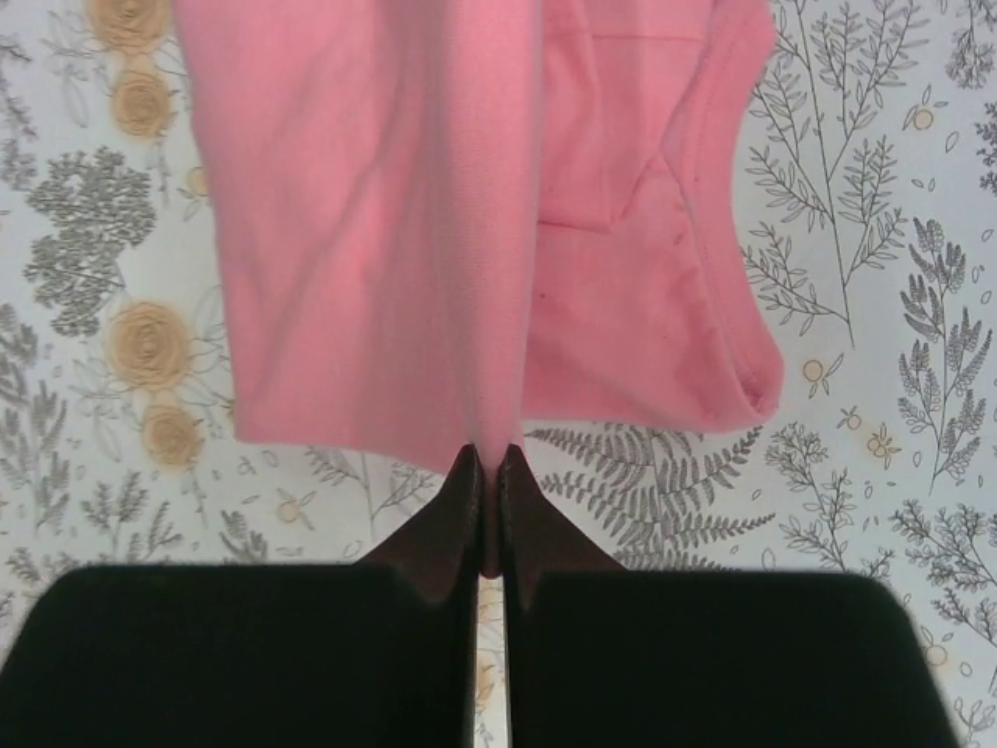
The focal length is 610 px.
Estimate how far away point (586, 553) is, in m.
0.085
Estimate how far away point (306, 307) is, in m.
0.241
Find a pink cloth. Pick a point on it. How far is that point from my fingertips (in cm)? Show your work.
Where the fingertips would meet: at (493, 459), depth ≈ 14.9 cm
Pink cloth: at (472, 195), depth ≈ 13.3 cm
Ahead = object depth - fingertip depth = 13.3 - 14.9 = -1.6 cm
Right of the fingertips ≈ -0.4 cm
Down from the fingertips ≈ -5.9 cm
Straight-line distance = √(ahead² + right² + down²) = √((-1.6)² + (-0.4)² + (-5.9)²) = 6.1 cm
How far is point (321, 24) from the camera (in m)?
0.228
